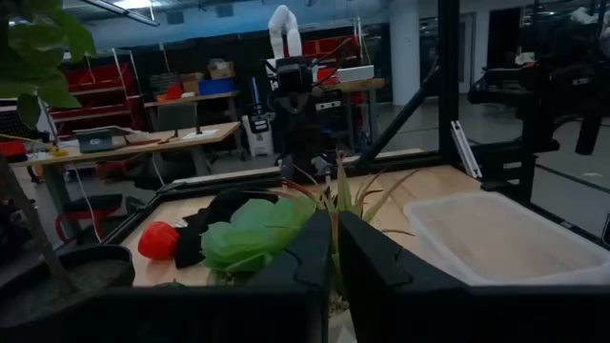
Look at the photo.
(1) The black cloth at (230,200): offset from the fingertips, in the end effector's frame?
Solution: 0.138 m left, 0.157 m down, 0.365 m forward.
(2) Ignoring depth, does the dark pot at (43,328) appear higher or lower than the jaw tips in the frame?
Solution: Lower.
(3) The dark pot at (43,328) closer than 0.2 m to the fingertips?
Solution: Nope.
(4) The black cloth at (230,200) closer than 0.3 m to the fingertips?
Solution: Nope.
